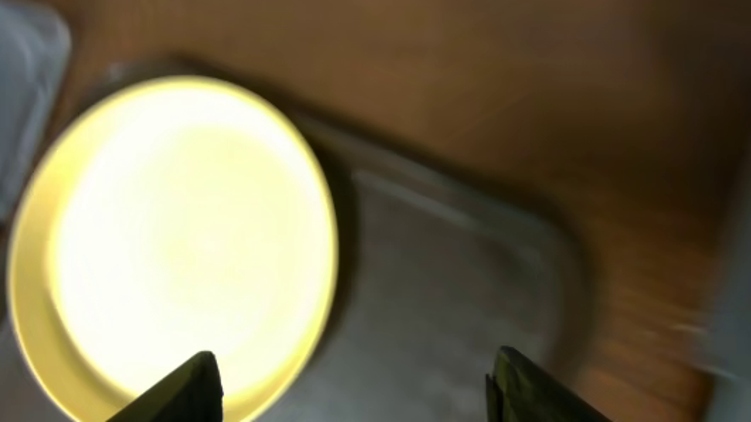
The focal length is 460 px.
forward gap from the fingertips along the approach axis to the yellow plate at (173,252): 14.9 centimetres
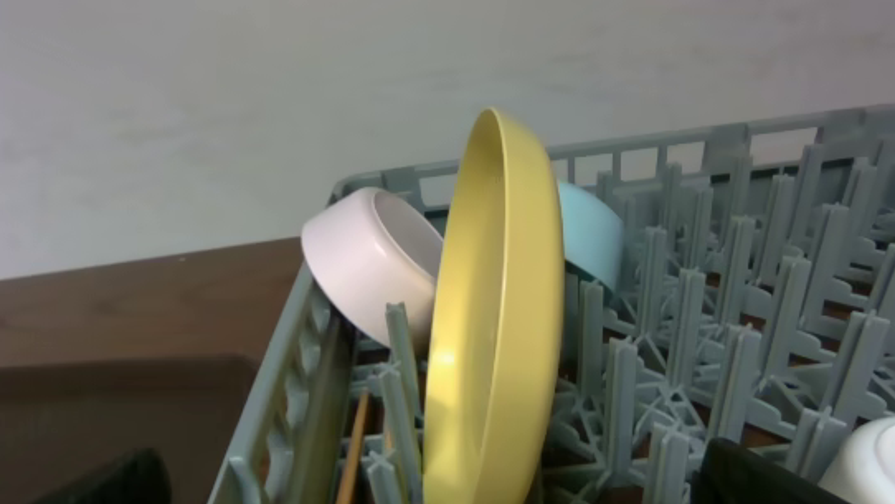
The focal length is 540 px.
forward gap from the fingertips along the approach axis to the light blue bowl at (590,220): 25.0 centimetres
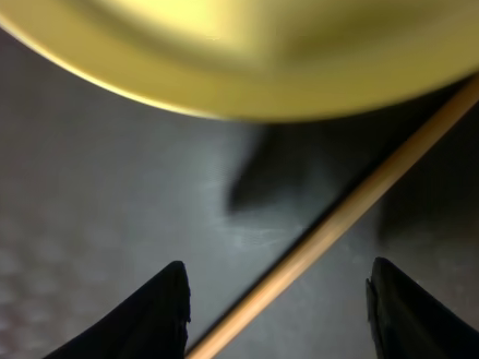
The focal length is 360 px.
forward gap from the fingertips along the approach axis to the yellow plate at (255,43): 2.7 centimetres
